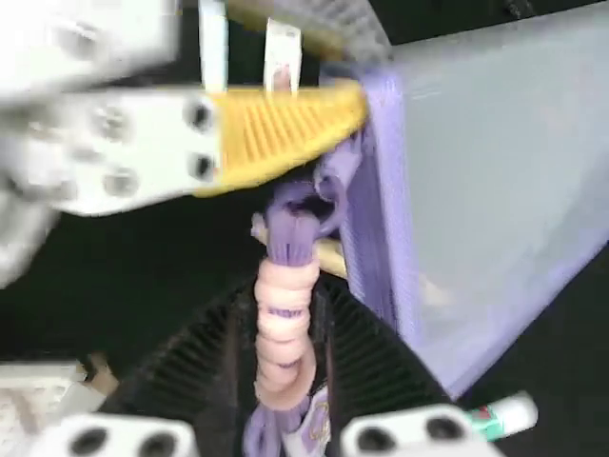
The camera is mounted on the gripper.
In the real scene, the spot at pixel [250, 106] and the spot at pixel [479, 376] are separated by 0.26 m, point to point.
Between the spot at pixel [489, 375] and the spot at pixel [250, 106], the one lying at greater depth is the spot at pixel [489, 375].
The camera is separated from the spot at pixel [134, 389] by 0.09 m.
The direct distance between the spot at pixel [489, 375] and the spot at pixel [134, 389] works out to 0.28 m.
